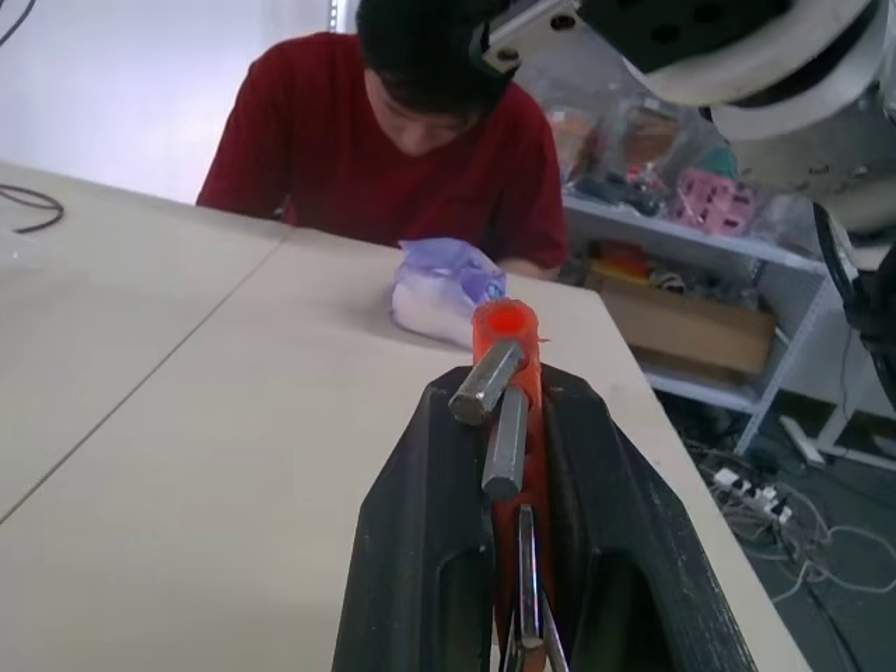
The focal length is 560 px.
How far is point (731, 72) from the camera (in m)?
0.138
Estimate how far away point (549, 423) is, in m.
0.075
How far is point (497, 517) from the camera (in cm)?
7.1
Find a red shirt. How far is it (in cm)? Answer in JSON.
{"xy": [385, 140], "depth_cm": 79.1}
